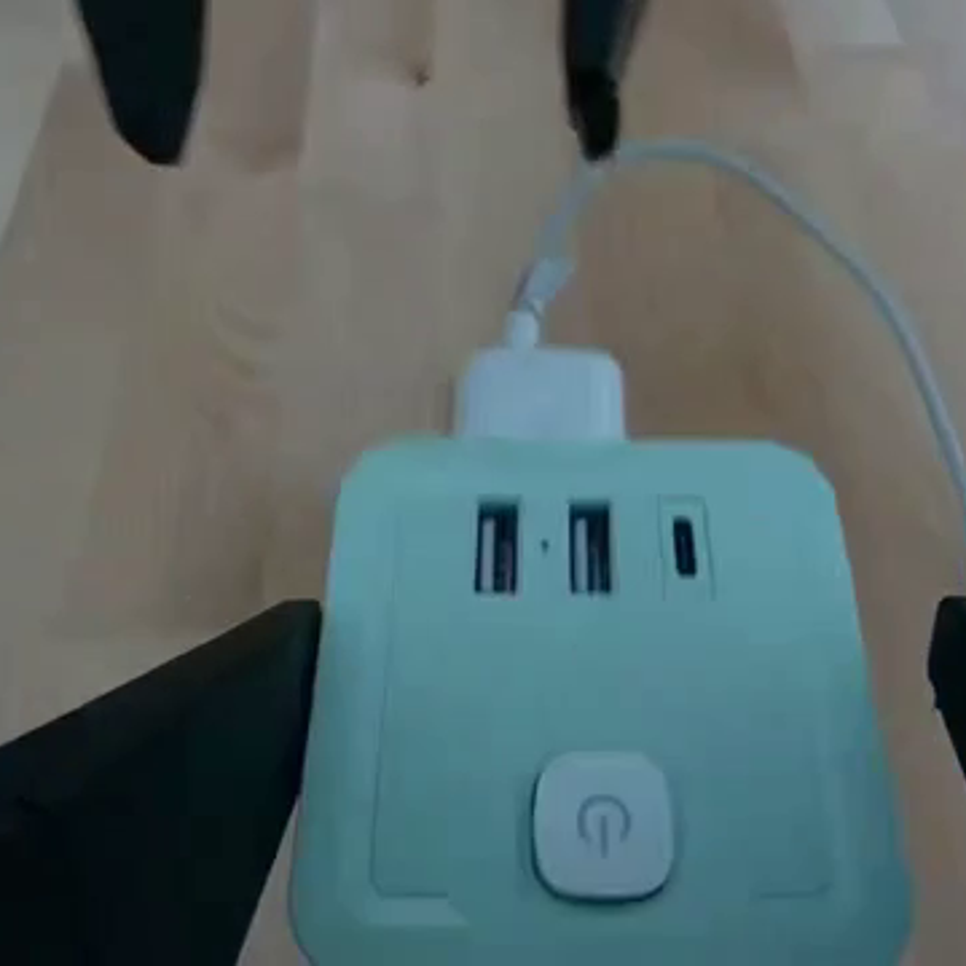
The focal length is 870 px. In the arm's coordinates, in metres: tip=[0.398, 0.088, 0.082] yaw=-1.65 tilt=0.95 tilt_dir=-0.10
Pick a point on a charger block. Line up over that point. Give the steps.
Charger block: at (597, 792)
Spot straight below the gripper: (622, 629)
Error right in the image: about -0.004 m
Error up in the image: about -0.021 m
Image right, in the arm's axes = (cos(yaw), sin(yaw)) = (cos(-1.65), sin(-1.65)) = (-0.079, -0.997)
Image up, in the arm's axes = (-sin(yaw), cos(yaw)) = (0.997, -0.079)
Move = error right * image right + error up * image up = -0.004 * (-0.079, -0.997) + (-0.021) * (0.997, -0.079) = (-0.021, 0.006) m
Goal = tip + move = (0.398, 0.088) + (-0.021, 0.006) = (0.377, 0.094) m
Length of the move = sqrt((-0.021)^2 + 0.006^2) = 0.022 m
Lined up before the move (within 0.02 m)? 0.022 >= 0.02, so no
